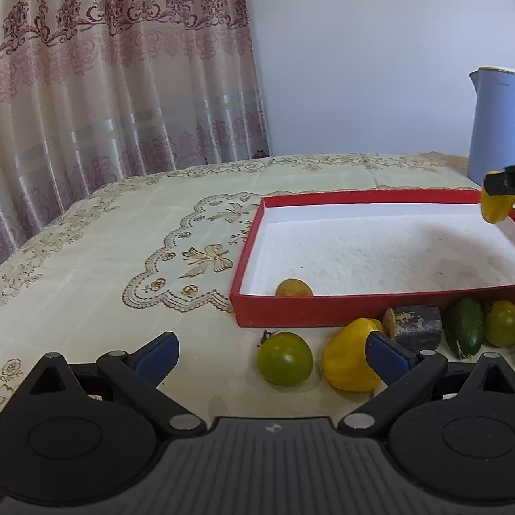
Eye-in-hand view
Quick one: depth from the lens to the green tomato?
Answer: ~17.1 centimeters.
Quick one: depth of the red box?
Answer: ~19.9 centimeters.
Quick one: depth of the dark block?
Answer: ~17.0 centimeters.
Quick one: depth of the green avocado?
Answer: ~16.7 centimeters.
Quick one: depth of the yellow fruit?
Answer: ~16.1 centimeters.
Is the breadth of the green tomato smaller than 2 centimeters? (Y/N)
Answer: N.
